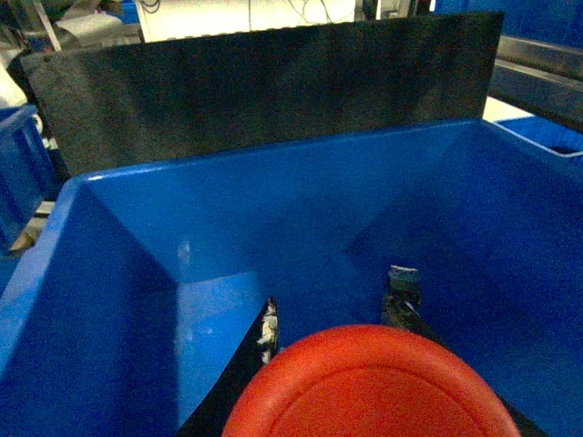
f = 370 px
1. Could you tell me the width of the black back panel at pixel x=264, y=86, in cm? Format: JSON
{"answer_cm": 10.9}
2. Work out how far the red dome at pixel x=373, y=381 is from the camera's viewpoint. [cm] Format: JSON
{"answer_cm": 6.6}
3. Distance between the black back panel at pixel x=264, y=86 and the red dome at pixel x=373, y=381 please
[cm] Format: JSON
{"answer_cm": 35.4}
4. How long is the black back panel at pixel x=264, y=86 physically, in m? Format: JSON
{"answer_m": 0.476}
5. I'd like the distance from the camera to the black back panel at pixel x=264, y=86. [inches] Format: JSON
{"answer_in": 14.7}
